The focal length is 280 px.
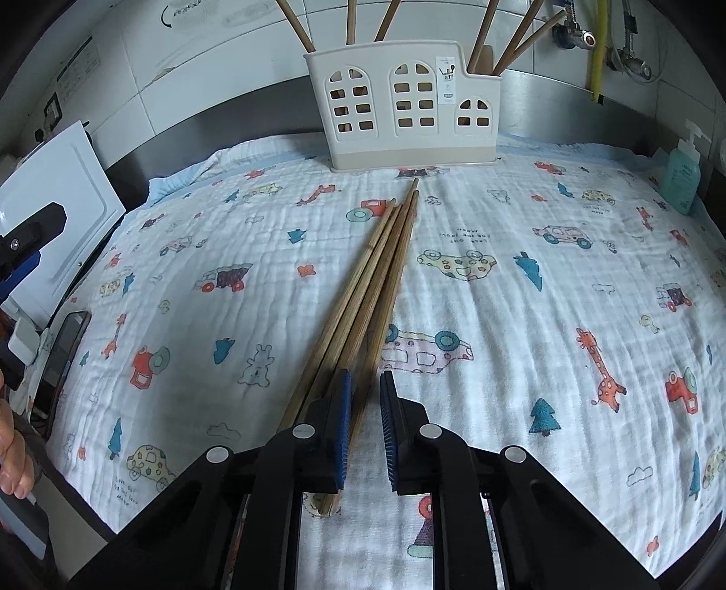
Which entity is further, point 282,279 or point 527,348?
point 282,279

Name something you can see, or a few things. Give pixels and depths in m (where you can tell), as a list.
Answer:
- cartoon-print cloth (522,318): 0.138 m
- cream utensil holder (404,104): 0.213 m
- phone (68,345)
- teal soap bottle (683,177)

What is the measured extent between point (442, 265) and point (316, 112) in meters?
0.32

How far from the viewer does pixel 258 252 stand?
211mm

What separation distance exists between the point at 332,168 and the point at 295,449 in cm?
29.8

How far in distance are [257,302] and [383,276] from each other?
3.34 inches

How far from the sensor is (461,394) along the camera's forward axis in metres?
0.12

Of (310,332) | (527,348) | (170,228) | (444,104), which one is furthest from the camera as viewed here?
(170,228)

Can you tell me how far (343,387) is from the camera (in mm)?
105

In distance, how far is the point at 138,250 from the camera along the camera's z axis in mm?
270

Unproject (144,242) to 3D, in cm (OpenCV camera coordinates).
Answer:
(-28.9, -8.9, 28.1)

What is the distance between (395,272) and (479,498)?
137 millimetres

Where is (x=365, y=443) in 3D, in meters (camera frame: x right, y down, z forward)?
(0.002, 0.060, 0.114)

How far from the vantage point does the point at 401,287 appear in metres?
0.17

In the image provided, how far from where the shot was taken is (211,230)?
0.25 m

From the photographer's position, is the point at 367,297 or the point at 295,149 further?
the point at 295,149

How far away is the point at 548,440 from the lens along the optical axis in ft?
0.32

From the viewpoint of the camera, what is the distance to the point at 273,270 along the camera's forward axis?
19.4 cm
